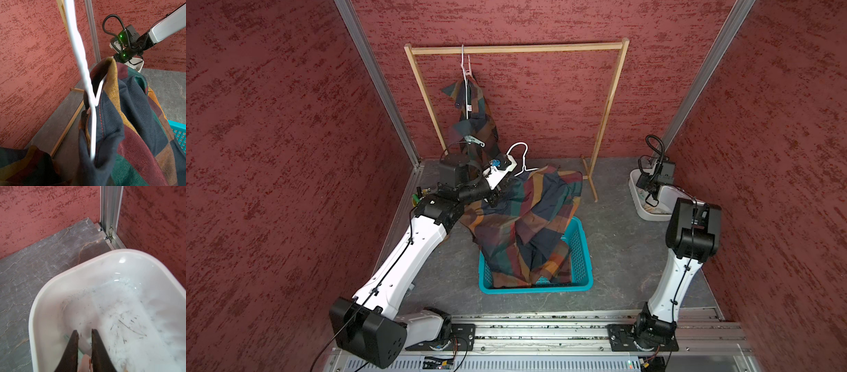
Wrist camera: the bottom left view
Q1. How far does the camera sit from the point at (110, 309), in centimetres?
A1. It's about 17.3 cm away.

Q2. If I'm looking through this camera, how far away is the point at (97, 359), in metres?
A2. That's 0.062 m.

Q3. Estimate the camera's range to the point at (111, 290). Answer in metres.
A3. About 0.182 m.

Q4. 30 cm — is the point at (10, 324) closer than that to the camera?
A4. yes

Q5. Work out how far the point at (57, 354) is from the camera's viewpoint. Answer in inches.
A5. It's 5.0 in away.

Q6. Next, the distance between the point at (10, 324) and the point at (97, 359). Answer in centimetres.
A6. My estimate is 19.0 cm.

